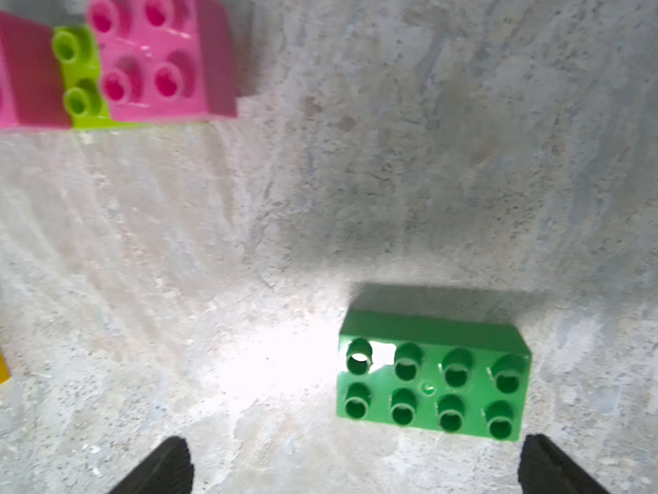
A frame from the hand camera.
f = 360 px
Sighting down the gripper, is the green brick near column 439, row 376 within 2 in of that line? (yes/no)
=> yes
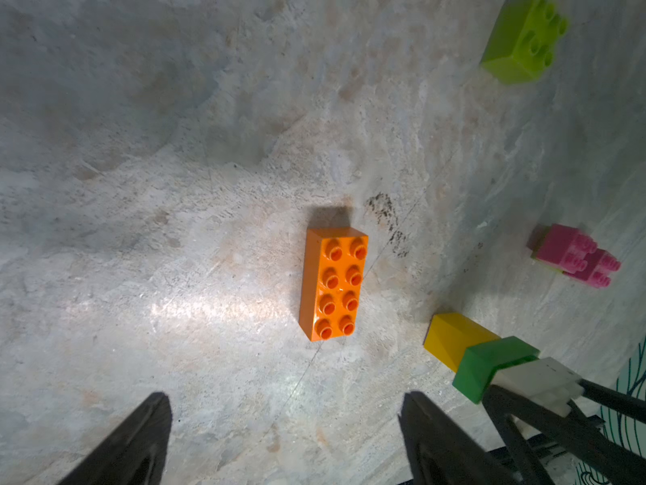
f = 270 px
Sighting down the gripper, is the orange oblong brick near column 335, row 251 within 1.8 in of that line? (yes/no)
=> yes
